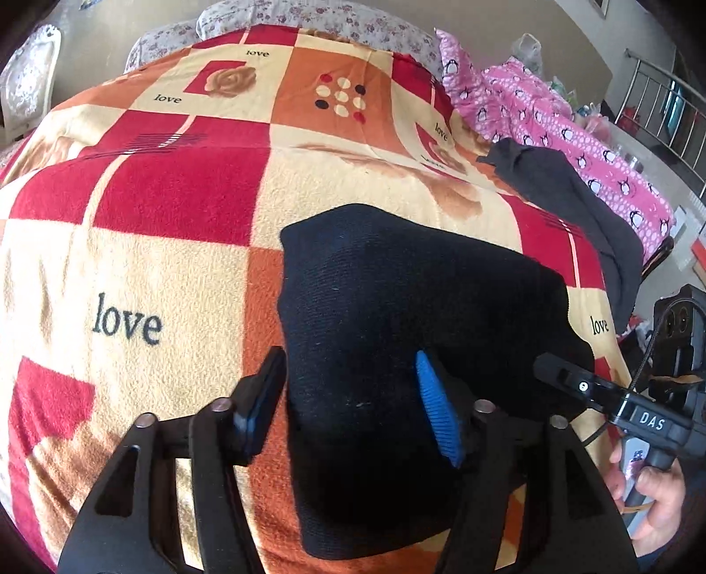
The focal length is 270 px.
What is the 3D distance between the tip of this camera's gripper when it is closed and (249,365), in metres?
0.05

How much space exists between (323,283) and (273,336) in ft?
0.17

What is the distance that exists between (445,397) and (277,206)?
0.471 ft

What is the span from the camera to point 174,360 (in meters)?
0.12

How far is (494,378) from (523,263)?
72 mm

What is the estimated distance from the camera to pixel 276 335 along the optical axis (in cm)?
14.4

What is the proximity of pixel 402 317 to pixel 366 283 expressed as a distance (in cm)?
2.0

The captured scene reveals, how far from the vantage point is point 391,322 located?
0.10m

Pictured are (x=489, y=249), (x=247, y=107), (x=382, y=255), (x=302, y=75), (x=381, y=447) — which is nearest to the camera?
(x=381, y=447)

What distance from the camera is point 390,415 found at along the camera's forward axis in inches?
3.67

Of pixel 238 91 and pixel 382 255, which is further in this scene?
pixel 238 91

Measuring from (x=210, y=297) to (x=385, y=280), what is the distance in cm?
9.8

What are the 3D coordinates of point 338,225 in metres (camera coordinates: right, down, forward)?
(-0.005, -0.029, 0.123)

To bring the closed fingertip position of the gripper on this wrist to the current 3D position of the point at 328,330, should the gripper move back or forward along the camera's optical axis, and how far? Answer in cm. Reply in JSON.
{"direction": "back", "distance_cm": 2.7}

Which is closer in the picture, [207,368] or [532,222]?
[207,368]

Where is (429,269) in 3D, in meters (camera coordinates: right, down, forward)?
(0.035, -0.008, 0.116)

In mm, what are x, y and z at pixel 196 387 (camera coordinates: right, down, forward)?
(-78, 51, 117)

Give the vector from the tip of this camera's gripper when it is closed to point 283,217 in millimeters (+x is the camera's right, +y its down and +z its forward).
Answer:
(-41, -79, 33)

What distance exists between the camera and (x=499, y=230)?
22.7 cm

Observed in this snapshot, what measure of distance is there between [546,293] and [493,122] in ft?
3.05

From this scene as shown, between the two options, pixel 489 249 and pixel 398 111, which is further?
pixel 398 111

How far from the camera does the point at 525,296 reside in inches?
5.47

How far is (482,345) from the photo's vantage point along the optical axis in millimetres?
123

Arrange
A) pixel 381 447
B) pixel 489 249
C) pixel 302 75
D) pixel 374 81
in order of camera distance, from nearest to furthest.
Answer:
pixel 381 447
pixel 489 249
pixel 302 75
pixel 374 81

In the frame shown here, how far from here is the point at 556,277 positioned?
0.16 metres

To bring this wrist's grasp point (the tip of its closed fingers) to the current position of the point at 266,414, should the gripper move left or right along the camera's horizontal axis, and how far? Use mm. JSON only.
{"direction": "left", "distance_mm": 27}

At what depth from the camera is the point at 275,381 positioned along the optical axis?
9.2 centimetres
